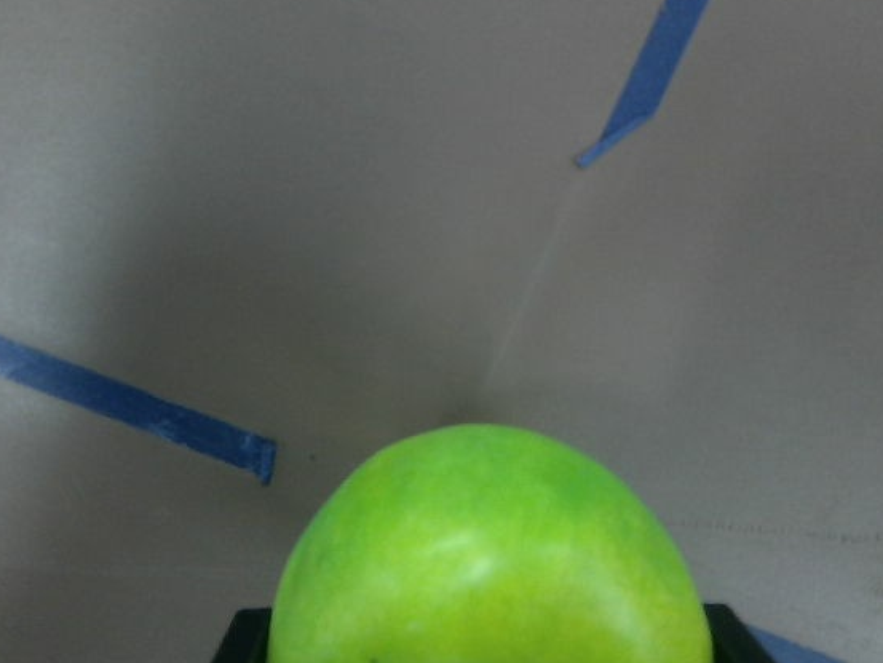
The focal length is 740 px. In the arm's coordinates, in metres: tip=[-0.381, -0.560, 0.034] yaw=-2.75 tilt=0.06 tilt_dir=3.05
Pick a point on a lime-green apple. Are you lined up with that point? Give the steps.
Lime-green apple: at (483, 590)
Going straight down, the gripper lands at: (478, 628)
Gap right in the image: about -0.002 m
Gap up in the image: about 0.024 m
Image right, in the arm's axes = (cos(yaw), sin(yaw)) = (cos(-2.75), sin(-2.75)) = (-0.924, -0.382)
Image up, in the arm's axes = (-sin(yaw), cos(yaw)) = (0.382, -0.924)
Move = gap right * image right + gap up * image up = -0.002 * (-0.924, -0.382) + 0.024 * (0.382, -0.924) = (0.011, -0.021) m
Target = tip + move = (-0.381, -0.560) + (0.011, -0.021) = (-0.370, -0.581) m
Length of the move = sqrt(0.011^2 + (-0.021)^2) = 0.024 m
Lined up (within 0.02 m)? 0.024 >= 0.02, so no
